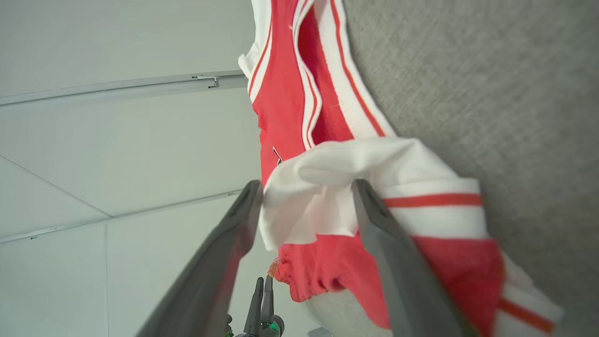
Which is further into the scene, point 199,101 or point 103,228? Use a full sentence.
Comparing how far point 199,101 and point 103,228 are from the camera, the farther is point 103,228.
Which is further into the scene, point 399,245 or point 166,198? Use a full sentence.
Comparing how far point 399,245 and point 166,198 are from the camera, the farther is point 166,198.
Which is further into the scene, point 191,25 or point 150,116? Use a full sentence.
Comparing how far point 191,25 and point 150,116 are from the camera, the farther is point 150,116.
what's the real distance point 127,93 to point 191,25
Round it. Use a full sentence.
The distance from point 127,93 to point 191,25 is 0.24 metres.
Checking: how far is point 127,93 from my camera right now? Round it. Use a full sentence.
Along the camera's viewing axis, point 127,93 is 0.58 metres out.
